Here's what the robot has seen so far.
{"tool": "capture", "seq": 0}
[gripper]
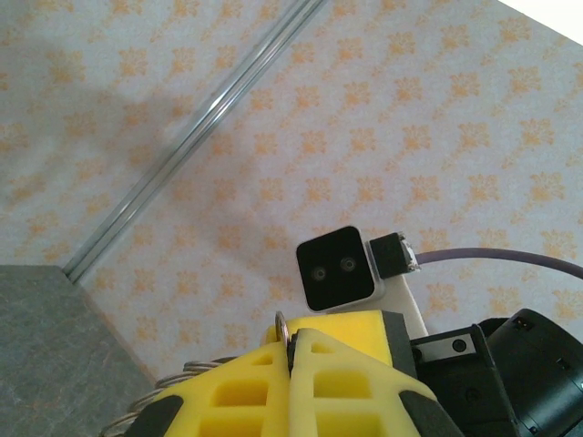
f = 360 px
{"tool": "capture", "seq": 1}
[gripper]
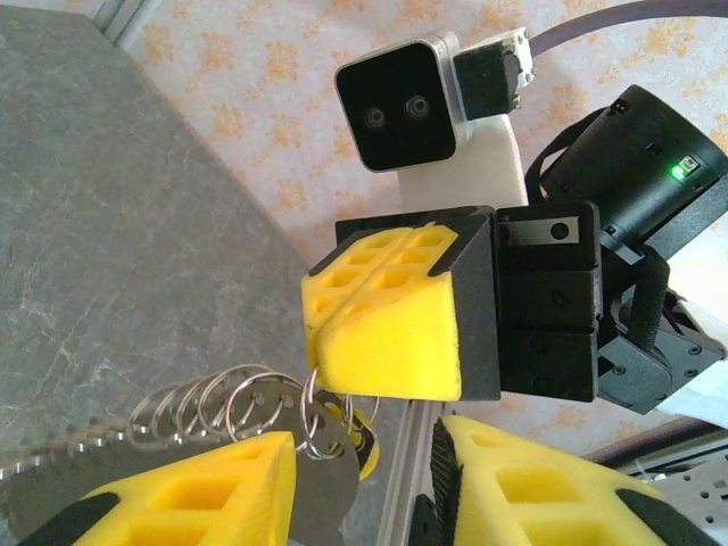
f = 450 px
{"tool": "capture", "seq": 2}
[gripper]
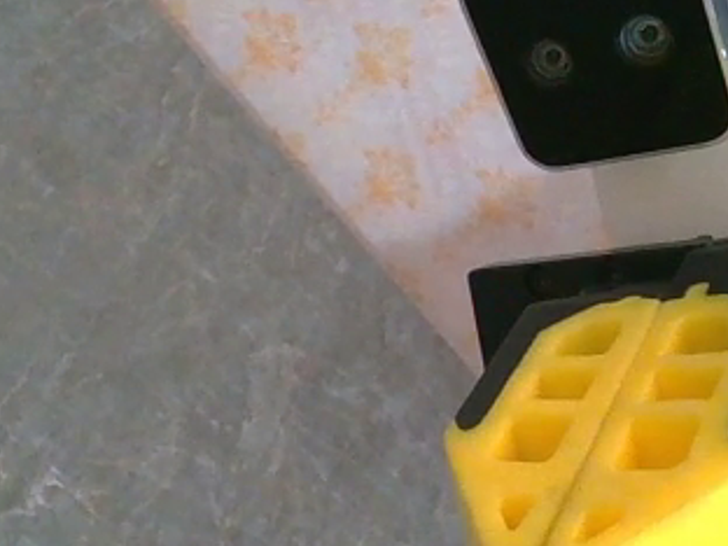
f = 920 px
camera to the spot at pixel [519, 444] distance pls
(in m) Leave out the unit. 0.132
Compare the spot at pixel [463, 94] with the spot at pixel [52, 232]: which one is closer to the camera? spot at pixel [52, 232]
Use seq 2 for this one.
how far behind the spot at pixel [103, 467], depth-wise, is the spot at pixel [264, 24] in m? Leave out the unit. 0.298
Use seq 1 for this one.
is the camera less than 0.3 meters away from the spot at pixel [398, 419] no
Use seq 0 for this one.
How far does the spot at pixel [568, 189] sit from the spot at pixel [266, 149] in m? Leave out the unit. 0.521
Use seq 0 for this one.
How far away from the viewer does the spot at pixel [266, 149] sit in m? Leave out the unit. 0.706
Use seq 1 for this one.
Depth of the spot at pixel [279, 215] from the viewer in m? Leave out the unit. 0.709
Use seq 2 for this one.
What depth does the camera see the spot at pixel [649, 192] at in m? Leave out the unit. 0.172
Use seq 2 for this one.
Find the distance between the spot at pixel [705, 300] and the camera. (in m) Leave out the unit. 0.139
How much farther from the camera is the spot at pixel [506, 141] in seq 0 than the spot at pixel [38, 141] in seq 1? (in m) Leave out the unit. 0.175
